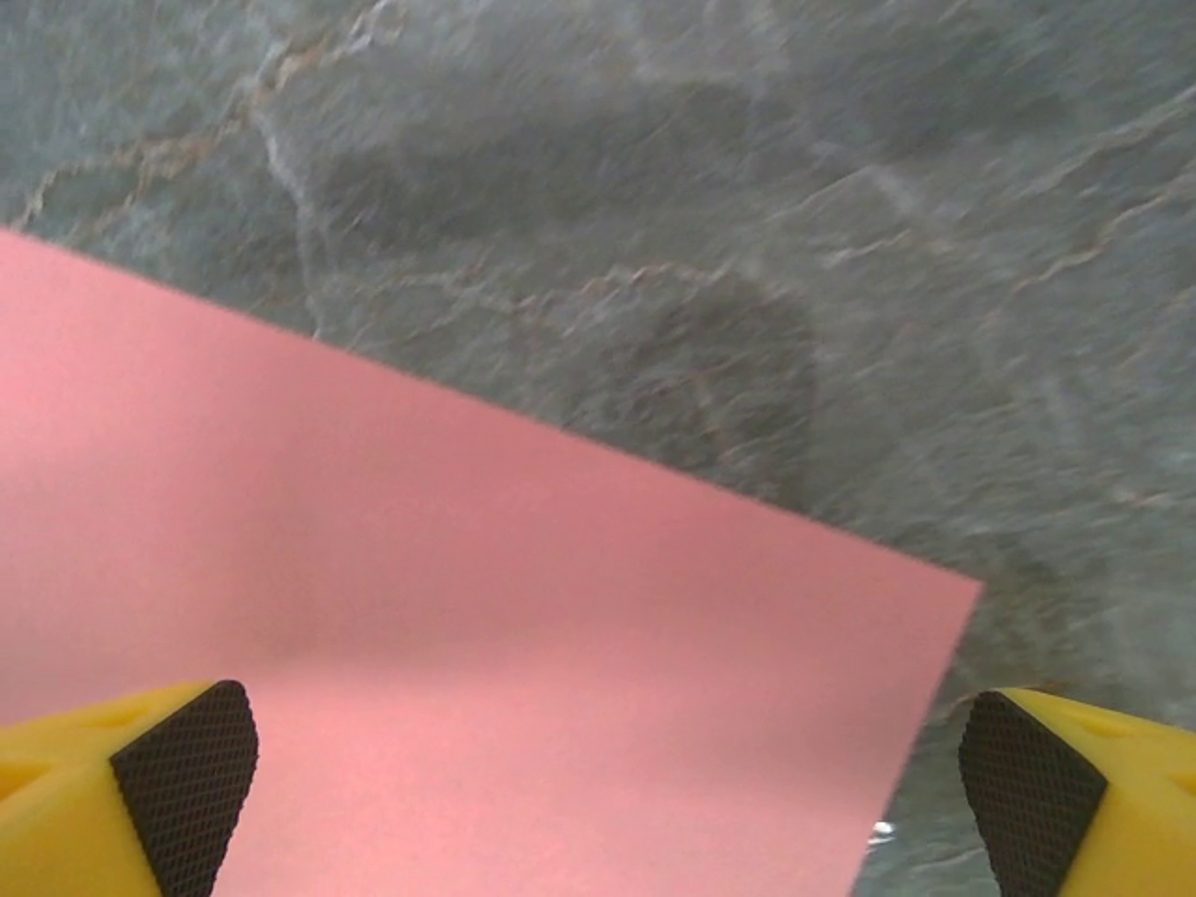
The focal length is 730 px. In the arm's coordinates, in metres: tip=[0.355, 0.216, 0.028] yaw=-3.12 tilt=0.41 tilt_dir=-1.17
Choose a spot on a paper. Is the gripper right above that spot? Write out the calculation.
Paper: pixel (542, 664)
Going straight down, the gripper lands at: (621, 681)
Error right in the picture ≈ -0.012 m
Error up in the picture ≈ 0.002 m
Picture right, in the arm's axes = (cos(yaw), sin(yaw)) = (cos(-3.12), sin(-3.12)) = (-1.000, -0.022)
Picture up, in the arm's axes = (-sin(yaw), cos(yaw)) = (0.022, -1.000)
Move = error right × picture right + error up × picture up = -0.012 × (-1.000, -0.022) + 0.002 × (0.022, -1.000) = (0.012, -0.002) m
Target = tip + move = (0.355, 0.216) + (0.012, -0.002) = (0.367, 0.214) m
Length of the move = √(0.012² + (-0.002)²) = 0.012 m
Lined up (within 0.02 m)? 0.012 < 0.02, so yes
